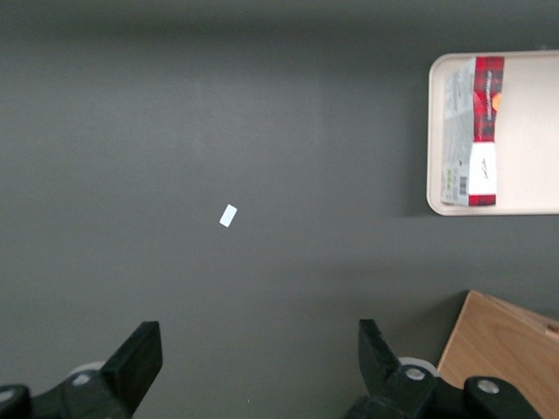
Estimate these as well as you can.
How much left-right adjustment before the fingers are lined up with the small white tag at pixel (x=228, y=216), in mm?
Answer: Left: 80 mm
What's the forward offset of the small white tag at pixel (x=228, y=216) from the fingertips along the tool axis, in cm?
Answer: 43.9 cm
